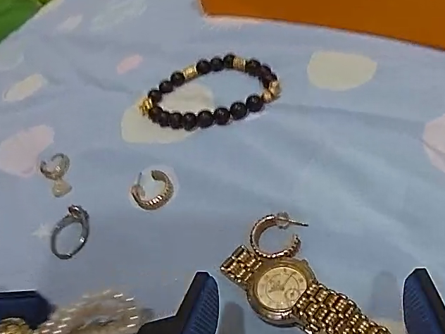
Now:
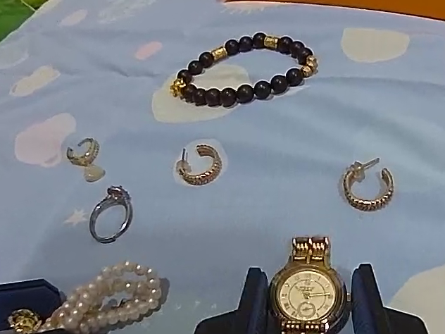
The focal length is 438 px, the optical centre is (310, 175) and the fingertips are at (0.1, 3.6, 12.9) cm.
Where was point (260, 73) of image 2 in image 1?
[224, 97]
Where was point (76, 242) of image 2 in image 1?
[40, 255]
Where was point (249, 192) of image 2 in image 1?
[193, 220]
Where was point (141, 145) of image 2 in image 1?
[105, 164]
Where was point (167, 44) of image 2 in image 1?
[146, 59]
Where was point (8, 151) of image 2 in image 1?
out of view
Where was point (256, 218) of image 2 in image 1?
[196, 246]
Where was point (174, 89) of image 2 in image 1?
[143, 108]
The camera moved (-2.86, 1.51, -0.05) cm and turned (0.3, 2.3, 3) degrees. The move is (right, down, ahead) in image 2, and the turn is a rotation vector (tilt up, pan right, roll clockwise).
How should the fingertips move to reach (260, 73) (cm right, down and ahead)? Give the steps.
Match in image 1: (224, 97)
Lens distortion: small
Without the rotation = (224, 97) rotated by (-0.3, -2.3, -3) degrees = (202, 104)
Parallax in x = 202 - 260 = -58 px
Pixels from centre = 202 - 310 = -108 px
Depth = (focal length * move right - pixels from centre * move ahead) / parallax = (438 * (-2.86) - (-108) * (-0.05)) / (-58) = (-1252.68 - 5.4) / (-58) = -1258.08 / (-58) = 21.7 cm
Right of the camera = (x - centre x) * depth / focal length = (260 - 310) * 21.7 / 438 = -2.5 cm
Down from the camera = (y - centre y) * depth / focal length = (73 - 175) * 21.7 / 438 = -5.1 cm
Offset = (right, down, depth) - fingertips = (-2.5, -5.1, 21.7) - (0.1, 3.6, 12.9) = (-2.6, -8.7, 8.8) cm
Would closing now pinch that exact spot? no
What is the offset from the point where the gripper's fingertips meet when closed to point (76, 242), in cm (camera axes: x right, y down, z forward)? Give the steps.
Match in image 1: (40, 255)
Lens distortion: too large to triangulate
Estimated depth ~ 16.1 cm
Right of the camera ~ -9.7 cm
Down from the camera ~ 2.8 cm
Offset = (right, down, depth) - fingertips = (-9.7, 2.8, 16.1) - (0.1, 3.6, 12.9) = (-9.8, -0.8, 3.2) cm
Would closing now pinch that exact spot? no
